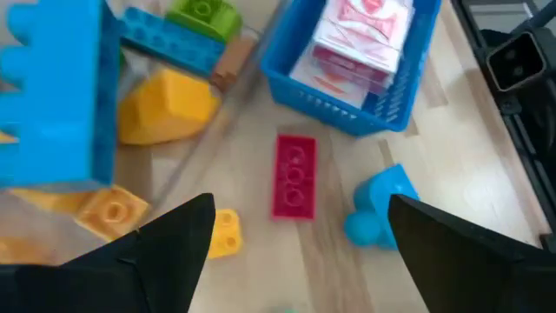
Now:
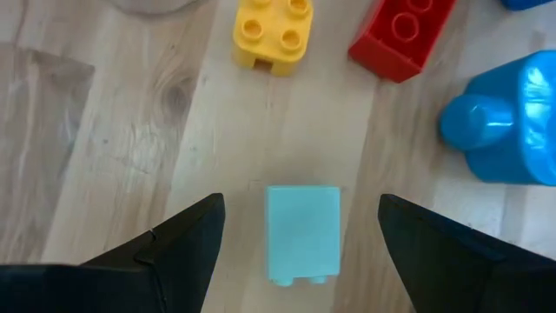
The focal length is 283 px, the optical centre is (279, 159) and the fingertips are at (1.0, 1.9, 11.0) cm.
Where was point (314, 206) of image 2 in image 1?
out of view
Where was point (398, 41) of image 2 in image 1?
[293, 207]
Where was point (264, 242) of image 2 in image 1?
out of view
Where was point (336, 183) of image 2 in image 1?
[296, 302]
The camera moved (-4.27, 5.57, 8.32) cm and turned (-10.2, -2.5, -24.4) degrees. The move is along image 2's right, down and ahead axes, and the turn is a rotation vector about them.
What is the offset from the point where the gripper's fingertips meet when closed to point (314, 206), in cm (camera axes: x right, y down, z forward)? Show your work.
In image 1: out of view, so can't triangulate
Depth ≈ 12.3 cm
Right of the camera = (x − centre x) × depth ÷ focal length = (314 − 279) × 12.3 ÷ 283 = 1.5 cm
Down from the camera = (y − centre y) × depth ÷ focal length = (206 − 159) × 12.3 ÷ 283 = 2.0 cm
From the fingertips = (right, down, depth) − fingertips = (1.5, 2.0, 12.3) − (1.0, 1.9, 11.0) = (0.5, 0.1, 1.3) cm
Would the fingertips close on that exact spot? maybe
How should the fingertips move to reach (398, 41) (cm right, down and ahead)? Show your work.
In image 1: (293, 207)
Lens distortion: small
Corrected for the turn = (293, 207) rotated by (10.2, 2.5, 24.4) degrees = (294, 162)
Disparity in y = 162 − 41 = 121 px
Pixels from centre = 162 − 159 = 3 px
Depth = (focal length × move down − pixels from centre × move ahead) ÷ disparity = (283 × 5.57 − 3 × 8.32) ÷ 121 = (1576.31 − 24.96) ÷ 121 = 1551.35 ÷ 121 = 12.8 cm
Right of the camera = (x − centre x) × depth ÷ focal length = (398 − 279) × 12.8 ÷ 283 = 5.4 cm
Down from the camera = (y − centre y) × depth ÷ focal length = (41 − 159) × 12.8 ÷ 283 = -5.3 cm
From the fingertips = (right, down, depth) − fingertips = (5.4, -5.3, 12.8) − (1.0, 1.9, 11.0) = (4.4, -7.2, 1.8) cm
Would the fingertips close on that exact spot? no
